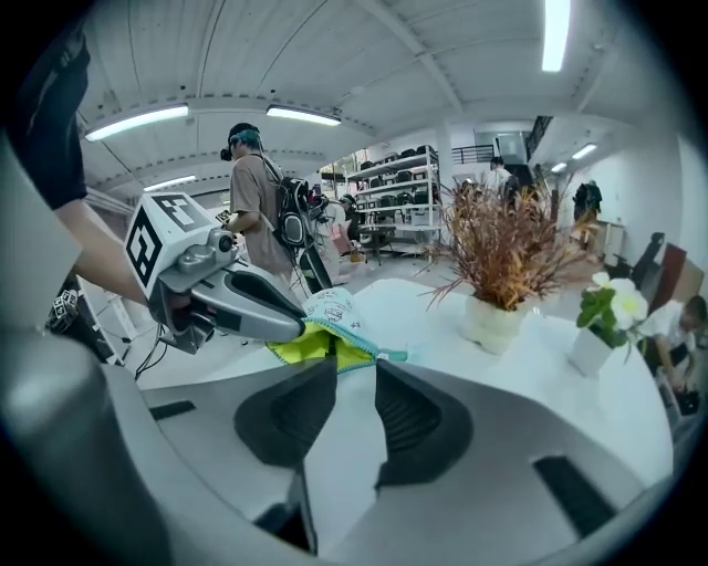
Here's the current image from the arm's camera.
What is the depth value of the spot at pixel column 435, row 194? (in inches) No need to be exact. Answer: About 103 inches
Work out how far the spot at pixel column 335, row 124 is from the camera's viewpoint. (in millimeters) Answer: About 2204 millimeters
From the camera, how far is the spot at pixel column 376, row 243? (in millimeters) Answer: About 3288 millimeters
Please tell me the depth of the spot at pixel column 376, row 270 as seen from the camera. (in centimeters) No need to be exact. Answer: About 282 centimeters
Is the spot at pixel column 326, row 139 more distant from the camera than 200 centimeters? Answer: Yes
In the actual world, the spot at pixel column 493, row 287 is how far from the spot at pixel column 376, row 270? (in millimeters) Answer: About 2654 millimeters
